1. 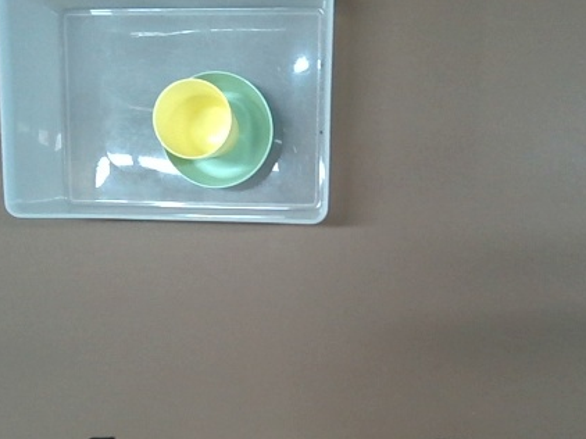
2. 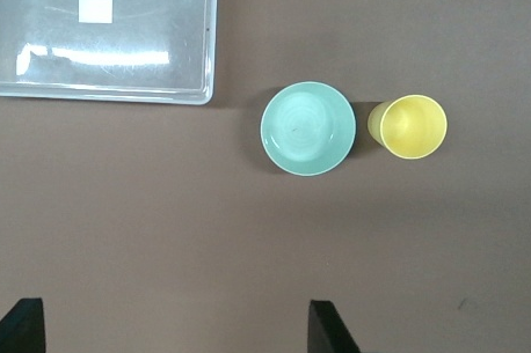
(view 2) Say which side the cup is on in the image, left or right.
Right
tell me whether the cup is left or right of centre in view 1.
Left
